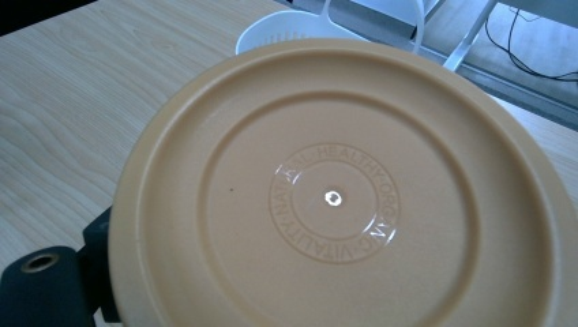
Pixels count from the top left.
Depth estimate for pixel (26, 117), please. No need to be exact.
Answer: 30 centimeters
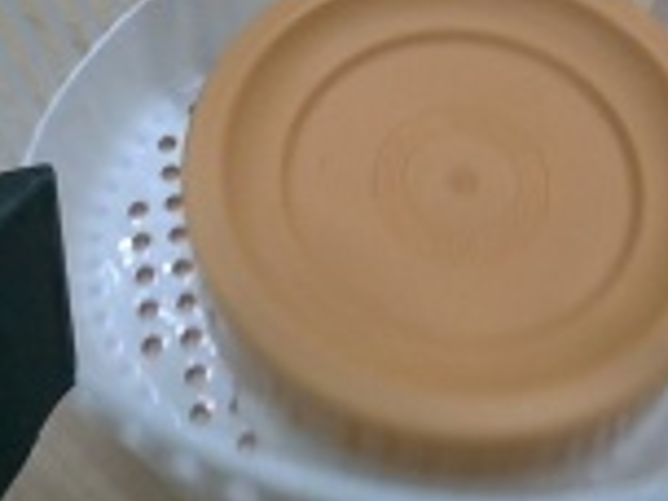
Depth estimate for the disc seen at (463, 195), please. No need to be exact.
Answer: 14 centimeters
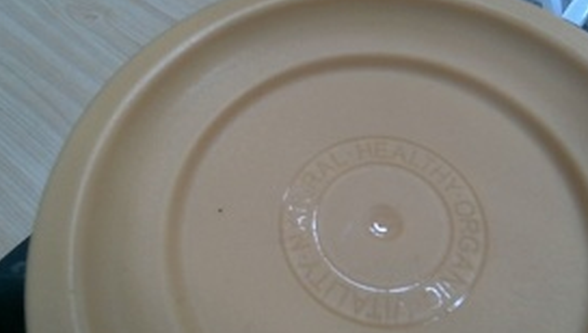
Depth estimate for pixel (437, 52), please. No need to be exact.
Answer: 9 centimeters
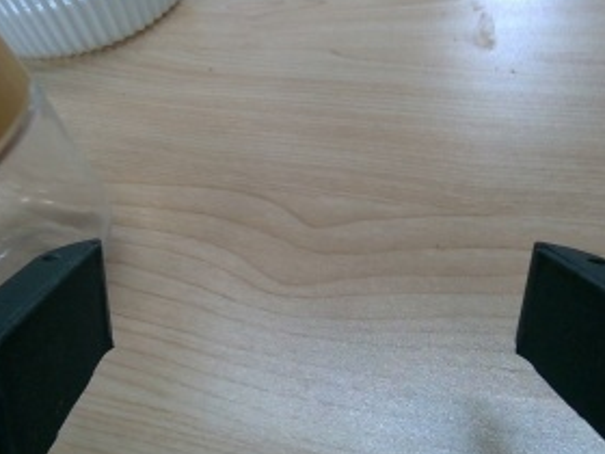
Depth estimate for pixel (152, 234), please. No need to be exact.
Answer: 18 centimeters
